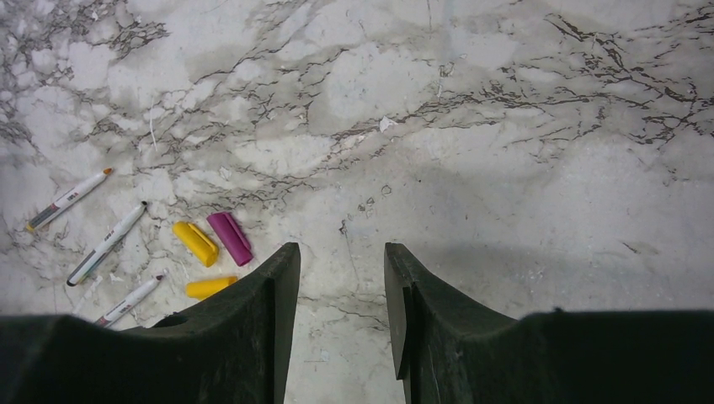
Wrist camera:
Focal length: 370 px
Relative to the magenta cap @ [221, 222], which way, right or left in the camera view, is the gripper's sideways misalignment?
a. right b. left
a. right

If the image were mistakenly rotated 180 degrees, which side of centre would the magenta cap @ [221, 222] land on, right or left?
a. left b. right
b. right

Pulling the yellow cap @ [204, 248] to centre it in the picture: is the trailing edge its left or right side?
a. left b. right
a. left

